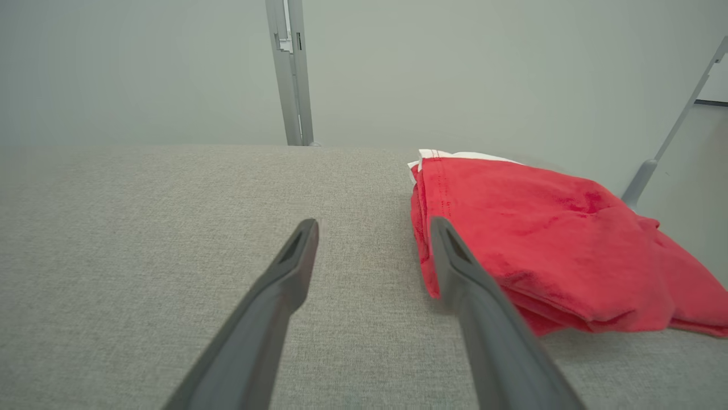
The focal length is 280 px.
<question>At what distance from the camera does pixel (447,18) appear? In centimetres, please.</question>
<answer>~59.8 centimetres</answer>
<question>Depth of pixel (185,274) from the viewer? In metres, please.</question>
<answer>~0.221 metres</answer>
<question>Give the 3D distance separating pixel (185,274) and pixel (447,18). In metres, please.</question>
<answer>~0.670 metres</answer>
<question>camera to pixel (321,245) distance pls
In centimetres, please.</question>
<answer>~25.0 centimetres</answer>
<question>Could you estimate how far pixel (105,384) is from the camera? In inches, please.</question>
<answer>~6.3 inches</answer>
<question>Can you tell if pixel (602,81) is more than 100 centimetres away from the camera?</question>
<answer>no</answer>
